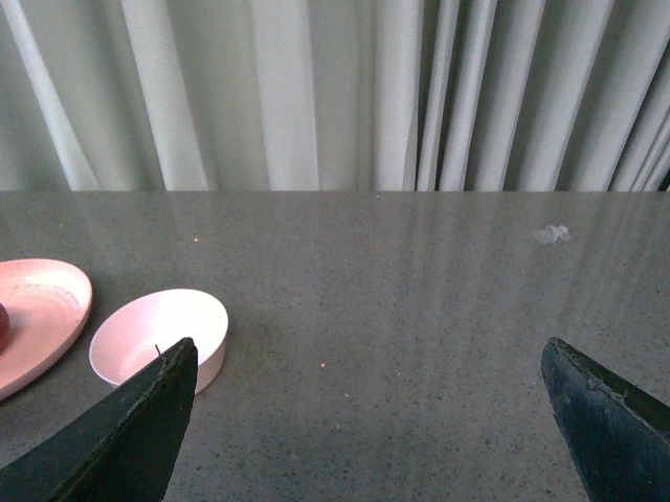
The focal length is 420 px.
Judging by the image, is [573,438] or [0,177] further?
[0,177]

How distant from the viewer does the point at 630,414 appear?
0.073 meters

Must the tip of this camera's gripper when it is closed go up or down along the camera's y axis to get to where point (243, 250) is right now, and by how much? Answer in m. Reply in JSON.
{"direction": "up", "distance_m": 0.030}

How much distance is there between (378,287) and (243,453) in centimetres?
24.5

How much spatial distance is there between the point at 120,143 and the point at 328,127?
0.365 m

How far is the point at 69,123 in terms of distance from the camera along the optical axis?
2.224ft

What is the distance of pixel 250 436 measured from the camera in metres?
0.333

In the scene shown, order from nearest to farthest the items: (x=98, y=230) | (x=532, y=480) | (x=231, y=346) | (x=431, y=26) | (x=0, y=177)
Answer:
1. (x=532, y=480)
2. (x=231, y=346)
3. (x=431, y=26)
4. (x=98, y=230)
5. (x=0, y=177)

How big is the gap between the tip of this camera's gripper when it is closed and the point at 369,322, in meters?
0.349

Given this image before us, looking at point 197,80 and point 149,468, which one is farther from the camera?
point 197,80

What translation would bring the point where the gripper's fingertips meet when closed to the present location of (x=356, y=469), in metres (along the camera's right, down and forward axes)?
(0.008, 0.137, 0.211)

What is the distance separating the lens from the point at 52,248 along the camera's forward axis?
57.9cm

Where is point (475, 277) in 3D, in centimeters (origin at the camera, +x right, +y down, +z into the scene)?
(17.3, 2.7, 51.4)

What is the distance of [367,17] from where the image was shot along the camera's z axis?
0.583 meters

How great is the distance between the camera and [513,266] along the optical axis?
1.752 ft

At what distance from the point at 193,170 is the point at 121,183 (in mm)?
143

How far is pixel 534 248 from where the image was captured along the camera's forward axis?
571 mm

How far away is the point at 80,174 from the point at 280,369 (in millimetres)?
592

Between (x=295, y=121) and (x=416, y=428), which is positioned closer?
(x=416, y=428)

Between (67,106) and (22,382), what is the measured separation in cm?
48.2

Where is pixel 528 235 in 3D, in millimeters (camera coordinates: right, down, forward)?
(278, -29, 599)

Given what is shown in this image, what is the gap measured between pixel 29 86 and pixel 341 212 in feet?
1.754

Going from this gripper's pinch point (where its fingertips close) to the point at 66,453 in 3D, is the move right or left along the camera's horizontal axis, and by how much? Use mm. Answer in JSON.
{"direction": "left", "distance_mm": 49}

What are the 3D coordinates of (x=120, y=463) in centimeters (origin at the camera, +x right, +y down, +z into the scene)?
(-3.6, 3.5, 7.0)

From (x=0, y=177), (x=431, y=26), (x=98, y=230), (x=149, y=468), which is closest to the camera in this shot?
(x=149, y=468)

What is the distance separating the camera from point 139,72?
630 millimetres

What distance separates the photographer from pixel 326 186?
0.728 metres
